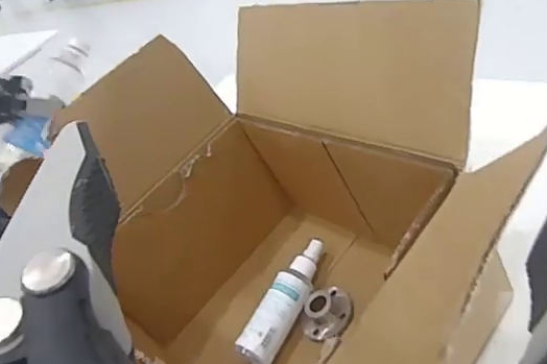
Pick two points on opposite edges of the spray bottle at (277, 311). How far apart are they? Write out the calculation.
True span: about 13.7 cm
Edges: (248, 361), (321, 241)
Apparent span = sqrt((321 - 248)^2 + (361 - 241)^2) = 140 px
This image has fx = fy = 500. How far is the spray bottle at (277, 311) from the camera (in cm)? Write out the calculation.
Depth = focal length * true span / apparent span = 500 * 13.7 / 140 = 48.9 cm
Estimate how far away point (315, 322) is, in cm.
49.1
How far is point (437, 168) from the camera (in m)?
0.37
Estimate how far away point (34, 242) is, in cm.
8.8
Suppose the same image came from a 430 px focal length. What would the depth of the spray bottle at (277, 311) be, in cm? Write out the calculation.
Depth = focal length * true span / apparent span = 430 * 13.7 / 140 = 42.1 cm
